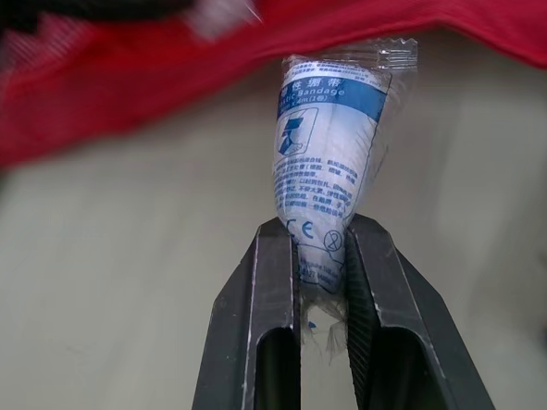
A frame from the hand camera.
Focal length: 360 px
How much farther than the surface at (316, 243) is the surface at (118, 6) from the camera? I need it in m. Approximately 0.079 m.
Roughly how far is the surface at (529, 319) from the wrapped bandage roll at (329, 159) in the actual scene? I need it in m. Approximately 0.077 m.
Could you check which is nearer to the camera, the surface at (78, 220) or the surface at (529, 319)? The surface at (529, 319).
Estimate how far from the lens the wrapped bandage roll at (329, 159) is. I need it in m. Approximately 0.084 m.
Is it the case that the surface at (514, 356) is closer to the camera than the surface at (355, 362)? No.
